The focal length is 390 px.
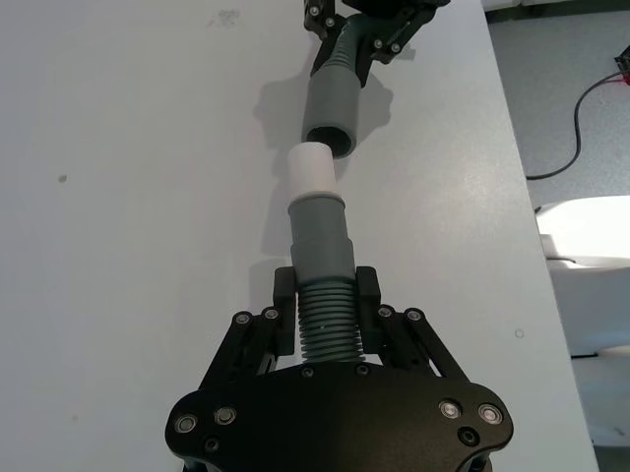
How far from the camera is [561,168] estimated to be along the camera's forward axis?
43.83 inches

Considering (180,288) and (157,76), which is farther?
(157,76)

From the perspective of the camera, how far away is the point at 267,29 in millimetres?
324

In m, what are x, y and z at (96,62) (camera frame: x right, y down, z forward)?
(-0.184, -0.148, 0.324)

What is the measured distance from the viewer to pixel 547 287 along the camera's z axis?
24.8 centimetres

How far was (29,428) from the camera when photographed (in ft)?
0.710

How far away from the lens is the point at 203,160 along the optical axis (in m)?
0.291

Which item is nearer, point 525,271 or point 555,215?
point 525,271

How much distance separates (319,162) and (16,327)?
0.703ft

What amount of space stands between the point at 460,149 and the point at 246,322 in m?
0.206

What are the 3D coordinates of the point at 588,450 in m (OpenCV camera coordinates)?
(0.156, 0.121, 0.218)

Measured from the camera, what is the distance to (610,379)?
65.2 centimetres

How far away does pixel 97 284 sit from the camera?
0.820 feet

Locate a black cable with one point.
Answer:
[576, 121]

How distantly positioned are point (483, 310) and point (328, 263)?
0.437ft

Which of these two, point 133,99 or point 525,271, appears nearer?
point 525,271

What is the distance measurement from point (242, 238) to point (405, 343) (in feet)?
0.510

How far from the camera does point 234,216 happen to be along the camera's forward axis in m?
0.274
